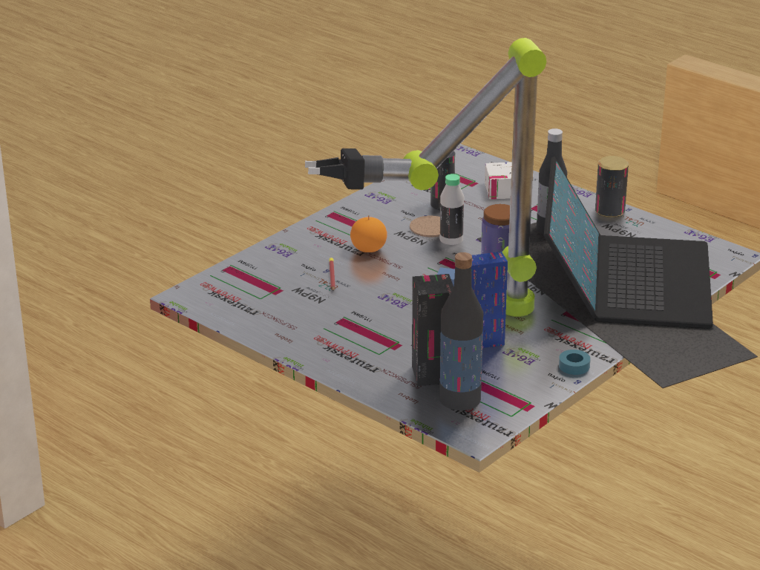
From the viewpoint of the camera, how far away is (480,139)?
636.2 cm

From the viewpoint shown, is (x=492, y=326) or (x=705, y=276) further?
(x=705, y=276)

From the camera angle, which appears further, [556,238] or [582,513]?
[582,513]

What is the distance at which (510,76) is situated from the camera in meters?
3.21

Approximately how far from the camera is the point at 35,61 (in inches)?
275.38

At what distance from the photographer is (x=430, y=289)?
318.0 cm

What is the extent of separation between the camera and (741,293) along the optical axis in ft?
17.72

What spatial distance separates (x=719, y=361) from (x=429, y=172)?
2.191ft

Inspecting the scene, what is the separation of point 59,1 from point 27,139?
1397 millimetres

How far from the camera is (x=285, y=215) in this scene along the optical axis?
5855mm

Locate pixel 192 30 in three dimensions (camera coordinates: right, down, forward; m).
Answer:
(-0.779, -1.060, 7.281)

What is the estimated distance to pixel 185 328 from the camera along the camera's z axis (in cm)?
523.5

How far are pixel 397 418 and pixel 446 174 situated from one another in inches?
32.16

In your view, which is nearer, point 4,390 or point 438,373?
point 438,373

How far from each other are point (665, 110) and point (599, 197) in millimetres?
2092

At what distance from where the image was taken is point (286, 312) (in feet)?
11.47

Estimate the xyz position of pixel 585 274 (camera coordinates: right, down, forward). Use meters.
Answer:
(0.410, -0.022, 3.499)
